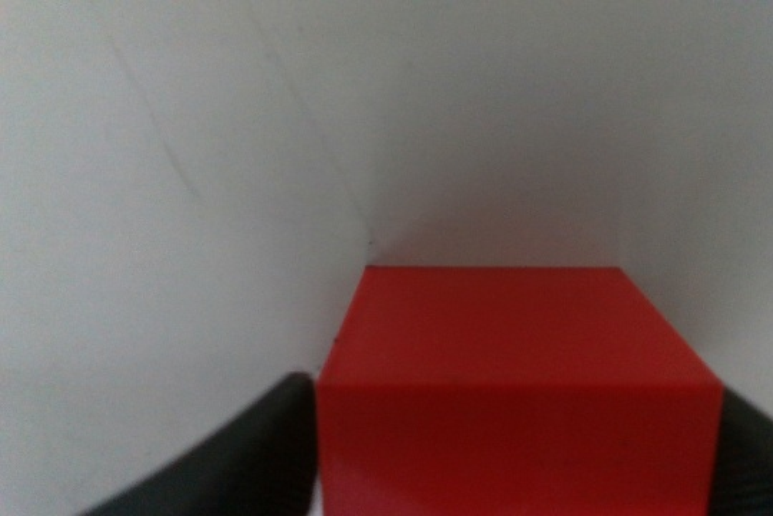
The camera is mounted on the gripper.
how far away is the red cube from the camera in this shot
No need to be exact. Tell me briefly. Answer: 8 cm, roughly.
To point my fingers straight at the red cube, up or down in my image? Tell me briefly. Answer: Up, as the camera sees it.
